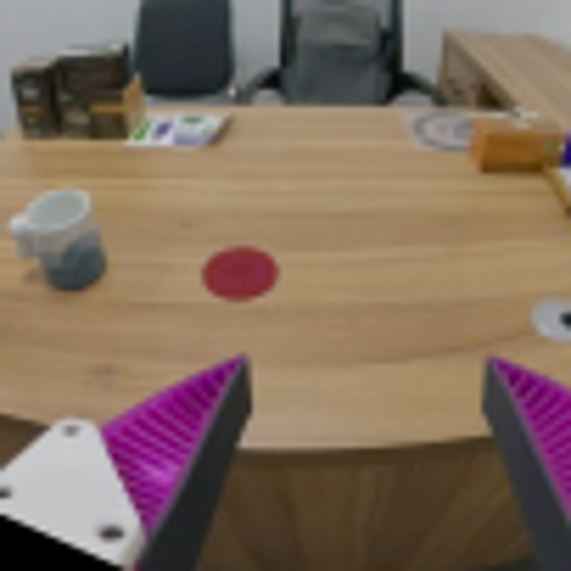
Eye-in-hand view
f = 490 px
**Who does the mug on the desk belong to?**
I can't tell from the photo who owns the mug.

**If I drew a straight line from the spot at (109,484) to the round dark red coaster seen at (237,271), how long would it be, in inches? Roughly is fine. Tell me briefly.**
Around 20 inches.

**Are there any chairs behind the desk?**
Yes, there are.

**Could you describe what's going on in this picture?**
A gripper with magenta ridged fingers is facing a light wooden desk in what looks like an office. A mug, a flat red disc, some dark boxes and an orange-brown object are spread around the desktop. Dark office chairs stand on the far side.

